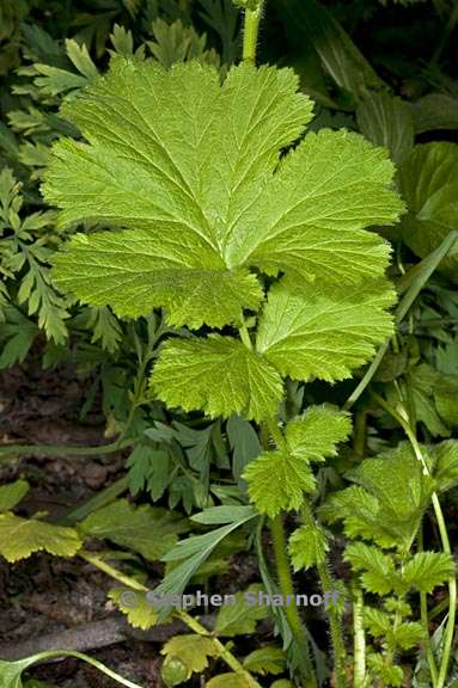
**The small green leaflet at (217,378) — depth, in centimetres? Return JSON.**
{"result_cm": 43.7}

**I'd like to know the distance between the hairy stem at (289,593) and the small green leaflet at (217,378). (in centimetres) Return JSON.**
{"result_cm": 9.0}

